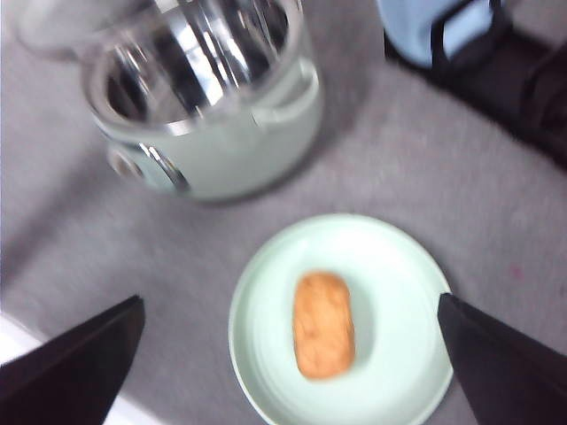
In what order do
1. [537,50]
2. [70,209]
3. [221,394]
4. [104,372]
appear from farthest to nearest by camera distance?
[70,209] → [537,50] → [221,394] → [104,372]

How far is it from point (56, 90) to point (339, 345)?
0.62 m

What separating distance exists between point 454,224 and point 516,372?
1.116ft

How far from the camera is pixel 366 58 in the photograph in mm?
535

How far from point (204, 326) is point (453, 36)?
432 mm

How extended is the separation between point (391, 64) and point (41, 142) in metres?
0.52

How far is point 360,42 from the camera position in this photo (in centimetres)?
55.3

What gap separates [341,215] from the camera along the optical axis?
0.43m

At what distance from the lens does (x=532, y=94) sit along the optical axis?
1.310 feet

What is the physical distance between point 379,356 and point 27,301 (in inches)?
15.78

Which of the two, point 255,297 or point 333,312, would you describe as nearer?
point 333,312

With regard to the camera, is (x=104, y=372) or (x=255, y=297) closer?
(x=104, y=372)

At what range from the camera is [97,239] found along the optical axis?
1.602 ft

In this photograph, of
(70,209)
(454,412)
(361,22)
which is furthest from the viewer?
(361,22)

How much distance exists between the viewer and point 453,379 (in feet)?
1.08

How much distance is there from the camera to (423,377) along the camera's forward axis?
1.083 feet

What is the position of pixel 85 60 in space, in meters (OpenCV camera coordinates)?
(-0.223, -0.164, 0.436)

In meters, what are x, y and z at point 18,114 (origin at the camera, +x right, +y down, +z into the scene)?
(-0.443, -0.158, 0.653)

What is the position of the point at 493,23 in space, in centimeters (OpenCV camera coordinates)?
(24.1, -22.4, 47.9)

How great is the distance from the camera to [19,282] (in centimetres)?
48.4

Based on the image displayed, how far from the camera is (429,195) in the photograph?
41.8 cm

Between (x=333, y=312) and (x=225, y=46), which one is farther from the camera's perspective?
(x=225, y=46)

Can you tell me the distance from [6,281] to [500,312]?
0.55m
